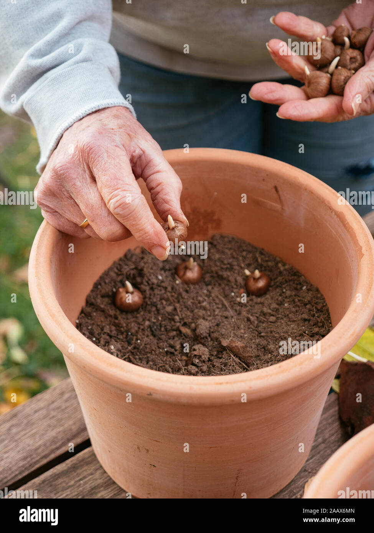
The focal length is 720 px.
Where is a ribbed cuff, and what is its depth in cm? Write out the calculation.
Location: (70, 102)
Opposite edges: (35, 130), (108, 71)
Span in pixels = √((108 - 35)² + (130 - 71)²) = 94 px
True span ≈ 8.5 cm
Depth = focal length · true span / span in pixels = 720 · 8.5 / 94 = 65.1 cm
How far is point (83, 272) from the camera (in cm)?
71.2
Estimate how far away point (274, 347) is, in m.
0.664
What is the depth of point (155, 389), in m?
0.534
